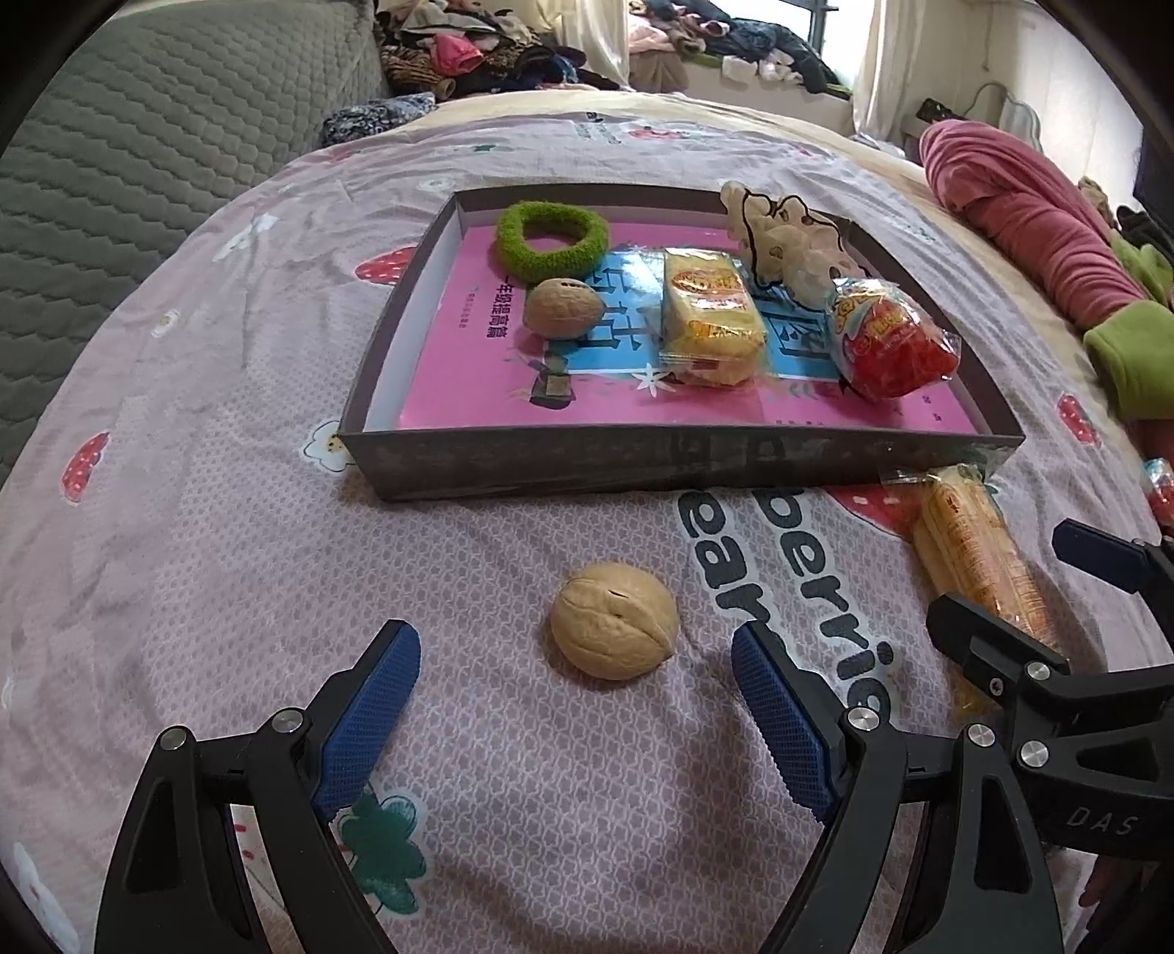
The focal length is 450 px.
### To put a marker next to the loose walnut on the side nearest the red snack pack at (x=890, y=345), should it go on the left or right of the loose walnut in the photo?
Right.

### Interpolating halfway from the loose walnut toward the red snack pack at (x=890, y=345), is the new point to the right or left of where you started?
Right.

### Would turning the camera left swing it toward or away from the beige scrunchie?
Away from.

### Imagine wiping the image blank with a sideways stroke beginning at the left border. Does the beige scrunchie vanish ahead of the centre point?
No.

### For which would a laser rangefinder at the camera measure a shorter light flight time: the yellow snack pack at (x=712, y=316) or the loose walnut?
The loose walnut.

